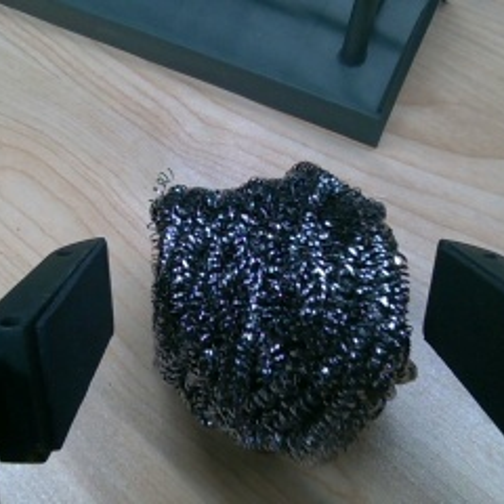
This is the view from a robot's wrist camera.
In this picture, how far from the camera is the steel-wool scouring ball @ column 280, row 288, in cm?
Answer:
roughly 9 cm
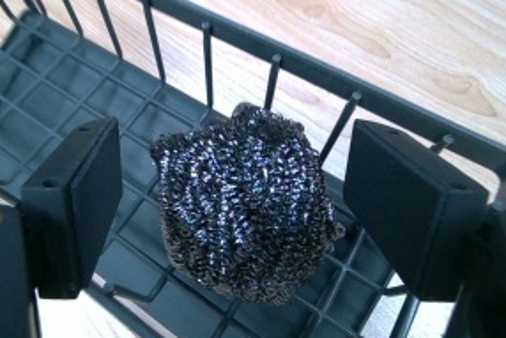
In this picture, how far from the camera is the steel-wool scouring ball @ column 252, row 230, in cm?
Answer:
roughly 11 cm
